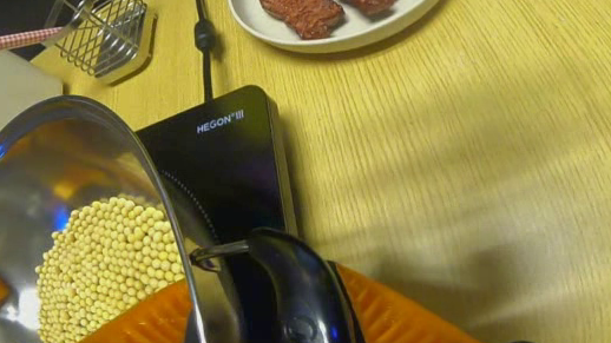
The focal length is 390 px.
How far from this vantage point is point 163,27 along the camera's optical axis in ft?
1.155

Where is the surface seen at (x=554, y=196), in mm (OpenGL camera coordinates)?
(133, -21, -171)

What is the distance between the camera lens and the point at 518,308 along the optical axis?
0.532 feet

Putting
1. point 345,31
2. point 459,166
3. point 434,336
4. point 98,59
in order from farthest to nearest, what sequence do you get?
point 98,59 > point 345,31 > point 459,166 > point 434,336

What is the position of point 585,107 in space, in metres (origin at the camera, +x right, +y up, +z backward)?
(0.164, 0.033, -0.173)

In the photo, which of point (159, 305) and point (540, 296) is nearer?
point (159, 305)

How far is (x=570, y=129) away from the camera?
17.6 cm

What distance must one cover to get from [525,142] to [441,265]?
89 mm

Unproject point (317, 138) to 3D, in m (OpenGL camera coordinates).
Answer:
(0.008, 0.024, -0.242)

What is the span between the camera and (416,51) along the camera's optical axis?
9.17 inches

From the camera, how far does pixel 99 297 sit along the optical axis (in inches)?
7.24

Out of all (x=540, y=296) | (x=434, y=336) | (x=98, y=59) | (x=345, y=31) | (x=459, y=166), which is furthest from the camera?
(x=98, y=59)

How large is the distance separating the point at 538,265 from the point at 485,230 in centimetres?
3.8

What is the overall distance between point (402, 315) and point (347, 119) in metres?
0.157

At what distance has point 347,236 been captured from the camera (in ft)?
0.704

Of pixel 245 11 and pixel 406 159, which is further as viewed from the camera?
pixel 245 11

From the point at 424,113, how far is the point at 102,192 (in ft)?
0.667

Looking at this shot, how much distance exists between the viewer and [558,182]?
172 millimetres

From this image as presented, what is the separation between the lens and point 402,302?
116 mm

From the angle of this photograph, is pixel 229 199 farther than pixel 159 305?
Yes

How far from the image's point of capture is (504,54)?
0.672 ft

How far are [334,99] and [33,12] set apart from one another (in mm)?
534

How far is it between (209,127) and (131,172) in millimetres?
53
